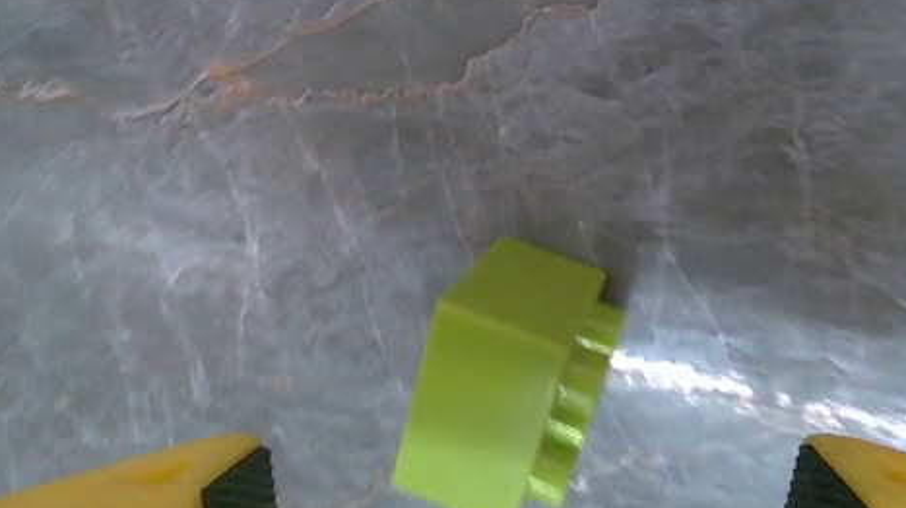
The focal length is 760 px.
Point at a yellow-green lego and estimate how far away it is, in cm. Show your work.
Pixel: (501, 384)
Edges: (425, 356), (591, 415)
Apparent size = √((591 − 425)² + (415 − 356)²) = 176 px
Actual size ≈ 2.5 cm
Depth = focal length × actual size / apparent size = 760 × 2.5 / 176 = 10.8 cm
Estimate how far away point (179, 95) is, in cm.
14.2
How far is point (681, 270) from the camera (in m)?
0.124
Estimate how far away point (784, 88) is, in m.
0.114
